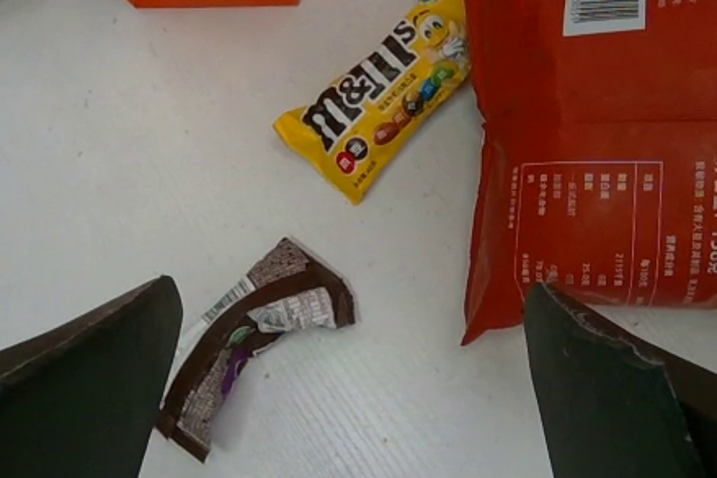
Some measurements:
Which way should I jog the tool to line it up with the red chip bag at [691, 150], left or right? Use a full sentence.
With the gripper as reference, the red chip bag sits to the right.
Is the red chip bag still farther away than 15cm along the line the tool tip is pointing? Write 1 for yes and 0 for no.
0
Guess how far the yellow candy packet is from the lens. Report lengths in centimeters. Use a full sentence.
The yellow candy packet sits 34.1cm from the camera.
